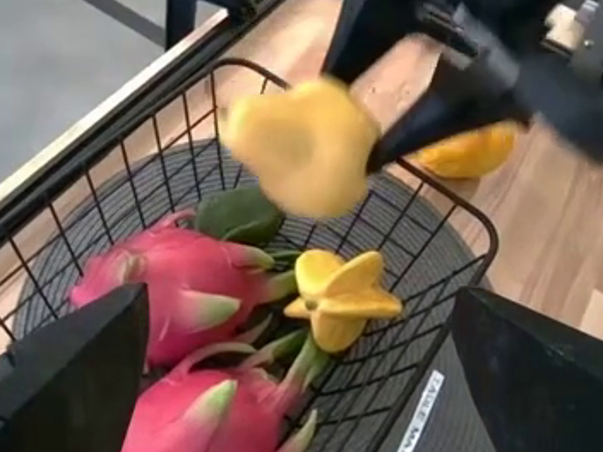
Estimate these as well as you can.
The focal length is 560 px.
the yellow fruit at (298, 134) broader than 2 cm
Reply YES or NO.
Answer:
YES
